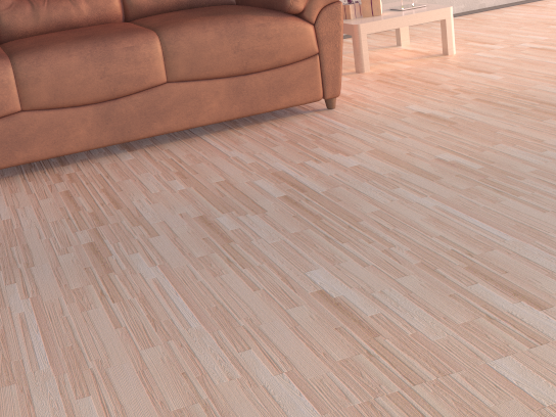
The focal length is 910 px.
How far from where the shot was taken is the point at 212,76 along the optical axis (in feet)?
11.6

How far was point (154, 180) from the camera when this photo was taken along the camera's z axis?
122 inches

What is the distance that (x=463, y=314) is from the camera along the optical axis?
1.87m

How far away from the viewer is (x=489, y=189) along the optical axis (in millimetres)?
2575

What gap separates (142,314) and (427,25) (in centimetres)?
404

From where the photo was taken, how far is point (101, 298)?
7.15 feet

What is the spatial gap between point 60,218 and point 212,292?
0.90 meters

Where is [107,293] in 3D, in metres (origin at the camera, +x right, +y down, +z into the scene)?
(-0.42, 0.21, 2.21)

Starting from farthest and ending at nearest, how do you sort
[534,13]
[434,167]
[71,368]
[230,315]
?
[534,13], [434,167], [230,315], [71,368]

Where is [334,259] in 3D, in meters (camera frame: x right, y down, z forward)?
(0.14, 0.12, 2.23)

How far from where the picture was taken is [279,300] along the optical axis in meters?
2.04

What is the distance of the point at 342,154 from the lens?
10.2 ft

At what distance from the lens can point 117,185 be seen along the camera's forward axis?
3110mm

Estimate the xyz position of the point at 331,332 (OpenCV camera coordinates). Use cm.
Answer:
(11, 25, 186)

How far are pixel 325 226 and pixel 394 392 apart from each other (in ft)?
2.94

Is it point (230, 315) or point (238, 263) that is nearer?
point (230, 315)

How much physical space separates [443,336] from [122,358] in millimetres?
652

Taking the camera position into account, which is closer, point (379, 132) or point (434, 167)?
point (434, 167)

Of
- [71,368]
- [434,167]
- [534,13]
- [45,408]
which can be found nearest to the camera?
[45,408]

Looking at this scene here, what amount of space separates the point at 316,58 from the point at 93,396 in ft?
7.31

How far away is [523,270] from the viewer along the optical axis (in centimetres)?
203

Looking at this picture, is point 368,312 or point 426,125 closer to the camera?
point 368,312

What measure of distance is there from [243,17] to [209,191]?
956 mm
